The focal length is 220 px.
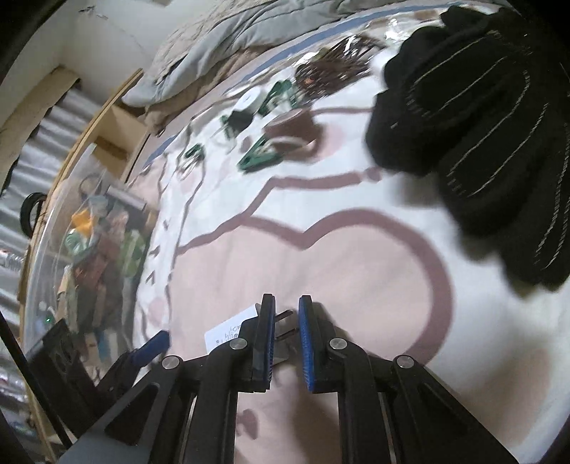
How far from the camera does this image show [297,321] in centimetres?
12.3

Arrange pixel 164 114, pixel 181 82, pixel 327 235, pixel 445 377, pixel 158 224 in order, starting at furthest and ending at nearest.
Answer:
pixel 164 114, pixel 181 82, pixel 158 224, pixel 327 235, pixel 445 377

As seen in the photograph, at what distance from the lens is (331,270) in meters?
0.12

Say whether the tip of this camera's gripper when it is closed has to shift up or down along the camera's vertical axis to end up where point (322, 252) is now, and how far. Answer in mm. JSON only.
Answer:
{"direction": "up", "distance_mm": 32}

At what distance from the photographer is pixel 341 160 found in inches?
5.80

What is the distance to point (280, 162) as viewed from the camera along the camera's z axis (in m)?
0.19

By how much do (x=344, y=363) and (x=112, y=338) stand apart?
364 mm

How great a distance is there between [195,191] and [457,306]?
0.998ft

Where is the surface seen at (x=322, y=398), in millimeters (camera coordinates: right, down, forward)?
(19, 81, 96)

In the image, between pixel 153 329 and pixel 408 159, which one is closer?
pixel 408 159

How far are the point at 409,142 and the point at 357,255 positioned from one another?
0.07 meters

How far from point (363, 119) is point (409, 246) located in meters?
0.11

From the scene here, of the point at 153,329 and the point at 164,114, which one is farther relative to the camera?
the point at 164,114

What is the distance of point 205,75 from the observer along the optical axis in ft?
1.61

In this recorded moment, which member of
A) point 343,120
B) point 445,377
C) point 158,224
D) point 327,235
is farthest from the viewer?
point 158,224

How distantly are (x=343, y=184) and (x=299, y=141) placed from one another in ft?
0.16

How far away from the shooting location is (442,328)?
77 mm

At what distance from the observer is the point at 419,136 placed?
0.07 metres

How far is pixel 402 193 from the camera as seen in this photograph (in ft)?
0.37

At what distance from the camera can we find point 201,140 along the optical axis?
1.047ft

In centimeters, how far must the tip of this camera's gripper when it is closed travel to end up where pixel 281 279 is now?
2.0

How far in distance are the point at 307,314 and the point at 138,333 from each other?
293mm

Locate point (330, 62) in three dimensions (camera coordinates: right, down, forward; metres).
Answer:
(0.045, -0.191, 0.168)

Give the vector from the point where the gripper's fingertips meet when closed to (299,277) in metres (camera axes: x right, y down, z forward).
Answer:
(0.007, -0.017, 0.006)

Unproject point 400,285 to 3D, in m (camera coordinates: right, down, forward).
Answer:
(0.057, 0.020, 0.098)

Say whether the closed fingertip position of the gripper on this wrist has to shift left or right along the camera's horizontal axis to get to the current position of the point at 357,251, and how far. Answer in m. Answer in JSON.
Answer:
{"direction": "right", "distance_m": 0.038}

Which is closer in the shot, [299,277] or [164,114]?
[299,277]
